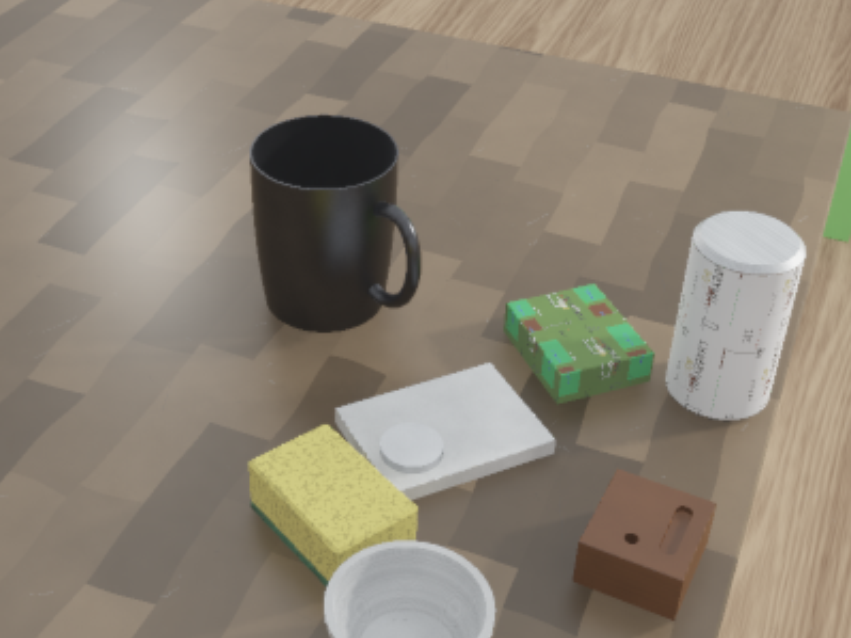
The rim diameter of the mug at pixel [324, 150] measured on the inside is 97 millimetres.
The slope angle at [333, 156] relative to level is 89 deg.
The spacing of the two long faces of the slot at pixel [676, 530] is 10 millimetres.
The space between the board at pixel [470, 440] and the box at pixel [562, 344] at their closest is 26 millimetres.
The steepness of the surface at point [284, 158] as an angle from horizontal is 89 deg.
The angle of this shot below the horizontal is 37 deg.
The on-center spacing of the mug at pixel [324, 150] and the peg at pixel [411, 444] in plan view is 182 millimetres.
